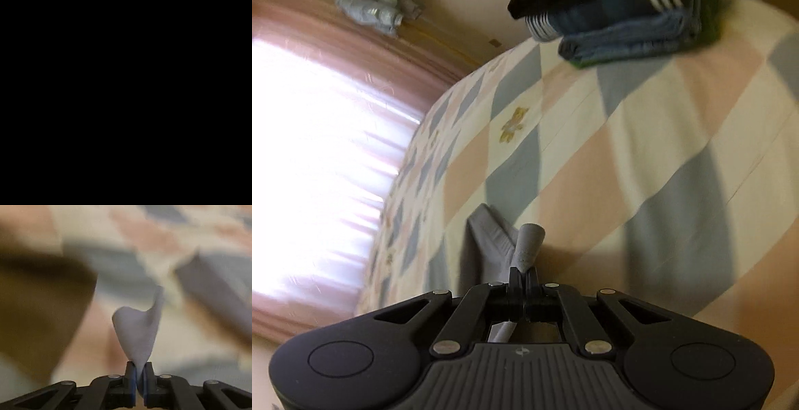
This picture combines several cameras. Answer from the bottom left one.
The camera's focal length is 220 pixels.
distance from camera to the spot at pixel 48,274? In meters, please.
0.265 meters
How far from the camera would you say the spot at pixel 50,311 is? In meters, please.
0.261 meters
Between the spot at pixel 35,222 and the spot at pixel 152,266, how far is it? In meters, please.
0.235 meters
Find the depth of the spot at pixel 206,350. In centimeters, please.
29.1 centimeters
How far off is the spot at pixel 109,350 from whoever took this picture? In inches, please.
11.1 inches
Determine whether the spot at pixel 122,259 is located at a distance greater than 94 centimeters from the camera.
nope
